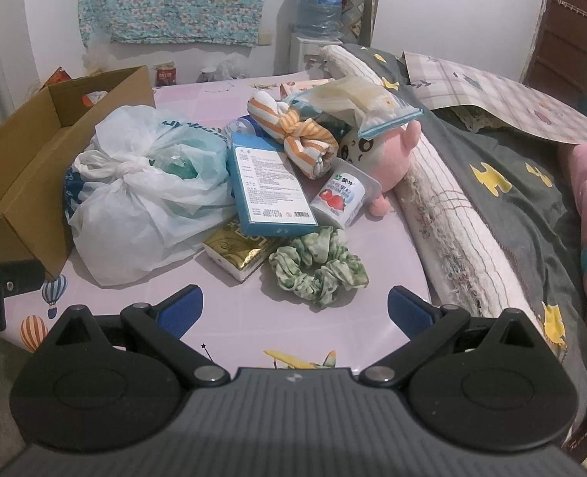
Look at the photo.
[request] At what distance from the camera does the spot at (96,298) appear? A rough figure will do.
[reply] about 26 centimetres
[request] dist the spot at (184,257) to the spot at (345,11)? A rough figure will do.
[reply] about 185 centimetres
[request] Where along the depth axis is the spot at (451,195), counting from the camera? A rough figure will do.
[reply] about 32 centimetres
[request] How far is the spot at (455,275) from me, looking through this camera? A rough figure will do.
[reply] about 28 centimetres
[request] So how far away from us is the spot at (345,11) in this picture? A rough figure will do.
[reply] about 139 centimetres
[request] depth of the spot at (396,79)
A rough figure will do.
[reply] about 55 centimetres
[request] Compute the depth of the spot at (221,208) in camera coordinates. A rough figure will do.
[reply] about 32 centimetres
[request] Looking at this photo, what's the depth of the spot at (184,257)? A rough figure will do.
[reply] about 31 centimetres
